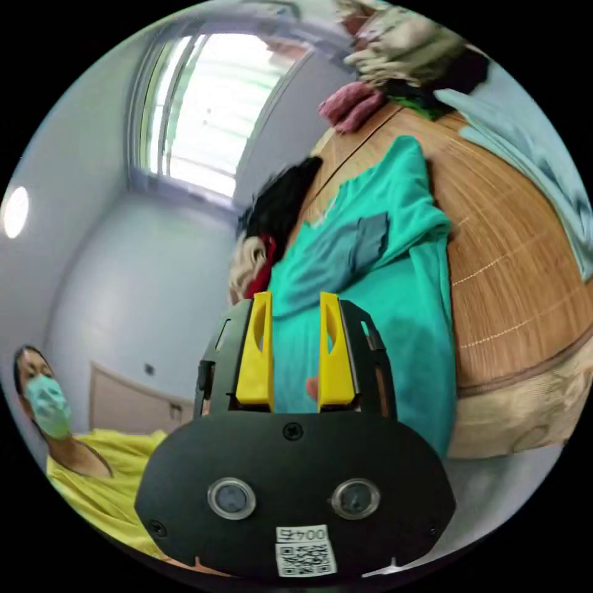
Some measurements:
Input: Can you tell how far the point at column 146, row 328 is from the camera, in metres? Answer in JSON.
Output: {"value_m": 2.069}
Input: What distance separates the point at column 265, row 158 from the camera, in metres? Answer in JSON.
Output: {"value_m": 2.331}
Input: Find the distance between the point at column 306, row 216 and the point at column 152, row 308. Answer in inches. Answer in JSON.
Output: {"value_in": 110.1}
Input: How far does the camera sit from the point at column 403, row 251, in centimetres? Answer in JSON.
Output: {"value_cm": 28.1}
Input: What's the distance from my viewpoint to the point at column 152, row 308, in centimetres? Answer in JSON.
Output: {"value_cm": 222.2}
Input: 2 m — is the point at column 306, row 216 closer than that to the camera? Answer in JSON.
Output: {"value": true}
